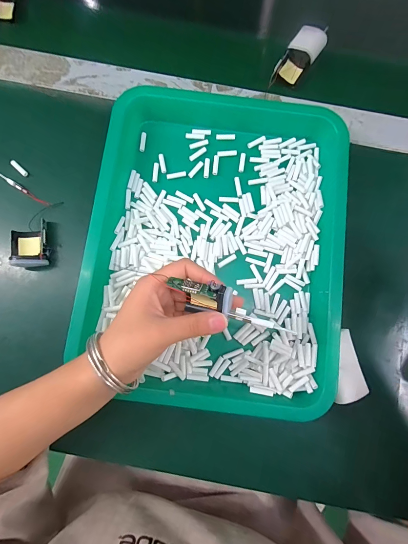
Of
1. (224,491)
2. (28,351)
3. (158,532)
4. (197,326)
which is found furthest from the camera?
(224,491)

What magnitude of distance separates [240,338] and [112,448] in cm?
17.5

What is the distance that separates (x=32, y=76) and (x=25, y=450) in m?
0.41

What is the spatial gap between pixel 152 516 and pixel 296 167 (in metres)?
0.38

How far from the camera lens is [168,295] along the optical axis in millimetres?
235

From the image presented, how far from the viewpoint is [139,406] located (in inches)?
11.84

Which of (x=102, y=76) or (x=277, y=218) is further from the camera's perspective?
(x=102, y=76)

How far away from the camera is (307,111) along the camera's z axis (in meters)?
0.32

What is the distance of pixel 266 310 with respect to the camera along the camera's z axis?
0.30 meters

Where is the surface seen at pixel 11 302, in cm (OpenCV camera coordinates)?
(-20.8, 3.2, 30.1)

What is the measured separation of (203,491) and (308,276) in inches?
10.89

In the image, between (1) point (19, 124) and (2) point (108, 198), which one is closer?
(2) point (108, 198)

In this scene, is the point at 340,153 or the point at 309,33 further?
the point at 309,33

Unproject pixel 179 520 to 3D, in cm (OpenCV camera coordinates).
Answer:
(-2.1, 21.5, 24.1)

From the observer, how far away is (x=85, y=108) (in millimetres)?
340

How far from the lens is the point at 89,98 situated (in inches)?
13.46

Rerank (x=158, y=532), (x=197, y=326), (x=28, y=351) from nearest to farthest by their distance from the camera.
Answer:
(x=197, y=326)
(x=158, y=532)
(x=28, y=351)

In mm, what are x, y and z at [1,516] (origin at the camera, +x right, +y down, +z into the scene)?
(-149, 179, 204)

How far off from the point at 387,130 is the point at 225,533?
1.503 feet

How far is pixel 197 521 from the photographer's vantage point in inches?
9.50

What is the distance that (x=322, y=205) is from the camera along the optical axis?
30.9cm

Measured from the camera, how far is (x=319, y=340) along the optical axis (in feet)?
0.92

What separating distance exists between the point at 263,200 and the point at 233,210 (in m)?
0.04
